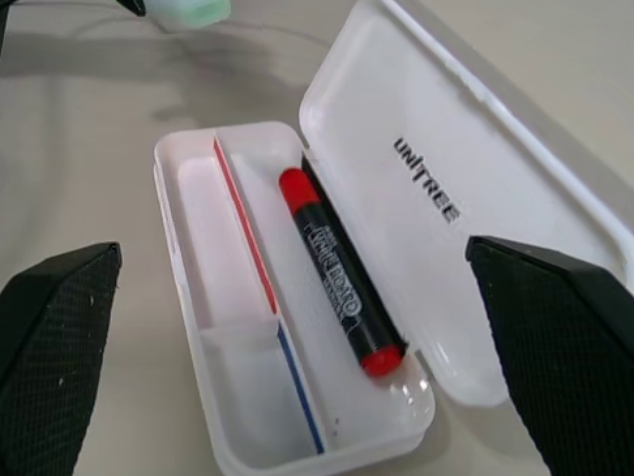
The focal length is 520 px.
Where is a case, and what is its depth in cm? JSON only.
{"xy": [423, 162], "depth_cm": 22.3}
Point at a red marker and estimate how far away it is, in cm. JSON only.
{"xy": [380, 355], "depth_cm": 21.0}
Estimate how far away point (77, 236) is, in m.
0.270
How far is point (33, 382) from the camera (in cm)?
6.3
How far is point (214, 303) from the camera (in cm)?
24.2
